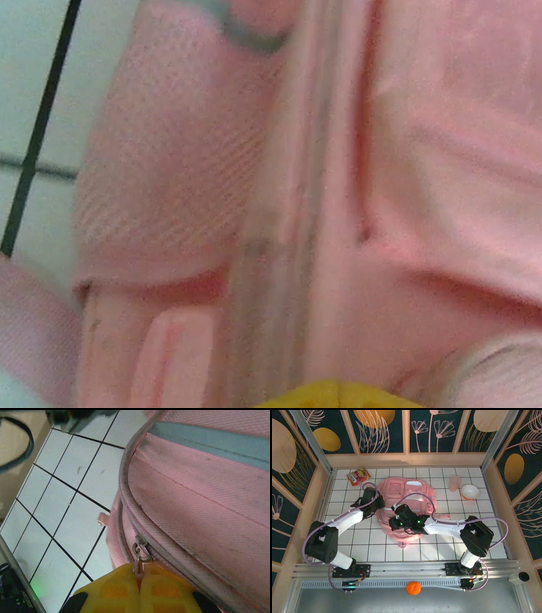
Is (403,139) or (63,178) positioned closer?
(403,139)

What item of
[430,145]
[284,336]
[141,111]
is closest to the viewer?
[284,336]

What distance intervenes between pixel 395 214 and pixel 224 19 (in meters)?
0.080

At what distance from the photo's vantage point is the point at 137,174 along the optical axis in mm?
143

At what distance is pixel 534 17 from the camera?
174mm

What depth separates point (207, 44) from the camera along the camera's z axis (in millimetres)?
154

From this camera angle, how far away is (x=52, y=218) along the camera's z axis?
0.183 meters

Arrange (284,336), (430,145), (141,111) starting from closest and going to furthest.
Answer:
1. (284,336)
2. (430,145)
3. (141,111)

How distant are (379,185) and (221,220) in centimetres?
4.4

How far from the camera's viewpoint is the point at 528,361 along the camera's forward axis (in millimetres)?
106

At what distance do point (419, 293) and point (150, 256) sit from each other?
0.070 m

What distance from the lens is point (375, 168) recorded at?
0.411ft

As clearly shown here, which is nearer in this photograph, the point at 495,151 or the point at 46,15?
the point at 495,151

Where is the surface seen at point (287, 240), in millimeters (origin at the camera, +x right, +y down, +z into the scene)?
(4, 8, 112)

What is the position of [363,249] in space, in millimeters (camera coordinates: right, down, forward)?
(22, 11, 122)

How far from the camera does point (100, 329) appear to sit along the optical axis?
144 mm

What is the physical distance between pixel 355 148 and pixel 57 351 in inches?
4.63

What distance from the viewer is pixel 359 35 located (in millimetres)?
136

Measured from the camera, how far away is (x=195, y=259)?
0.140 meters

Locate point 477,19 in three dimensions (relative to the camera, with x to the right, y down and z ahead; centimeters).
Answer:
(6.7, -6.0, 16.3)

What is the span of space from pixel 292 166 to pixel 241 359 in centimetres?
4.4

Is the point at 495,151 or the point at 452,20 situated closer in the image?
the point at 495,151

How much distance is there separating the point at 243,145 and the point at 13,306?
9.2 centimetres
